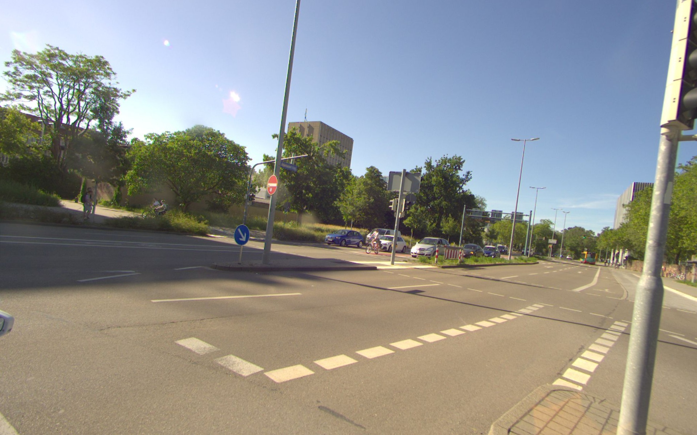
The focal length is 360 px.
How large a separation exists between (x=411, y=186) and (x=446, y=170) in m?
65.2

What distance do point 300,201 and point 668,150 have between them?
38542 mm

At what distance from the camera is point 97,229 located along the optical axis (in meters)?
18.8

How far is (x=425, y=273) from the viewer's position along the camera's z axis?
1561 cm

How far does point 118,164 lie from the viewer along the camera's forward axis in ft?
64.4

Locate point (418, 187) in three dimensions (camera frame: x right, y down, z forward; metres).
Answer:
(3.31, -1.86, 17.40)

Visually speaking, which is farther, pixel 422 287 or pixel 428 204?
pixel 428 204

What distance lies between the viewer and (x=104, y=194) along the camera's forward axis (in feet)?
121

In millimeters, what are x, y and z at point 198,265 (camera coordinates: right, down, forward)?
(-4362, 1053, 10334)

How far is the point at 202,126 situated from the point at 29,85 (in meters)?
28.6

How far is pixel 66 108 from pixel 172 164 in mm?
26491

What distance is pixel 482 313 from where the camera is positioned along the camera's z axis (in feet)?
26.8

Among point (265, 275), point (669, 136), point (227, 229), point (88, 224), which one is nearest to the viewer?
point (669, 136)

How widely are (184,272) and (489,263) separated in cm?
2299

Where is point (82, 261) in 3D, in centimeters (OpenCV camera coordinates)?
(-647, 79, 864)

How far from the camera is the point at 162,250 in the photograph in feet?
43.1

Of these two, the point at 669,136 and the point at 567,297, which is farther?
the point at 567,297

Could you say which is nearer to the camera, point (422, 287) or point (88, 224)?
point (422, 287)

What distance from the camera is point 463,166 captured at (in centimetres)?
7733

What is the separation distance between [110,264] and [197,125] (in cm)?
2575

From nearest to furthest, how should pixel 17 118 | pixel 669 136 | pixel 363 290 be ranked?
1. pixel 669 136
2. pixel 363 290
3. pixel 17 118

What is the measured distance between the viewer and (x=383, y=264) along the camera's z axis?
1784 centimetres

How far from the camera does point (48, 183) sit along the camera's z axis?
4200 cm
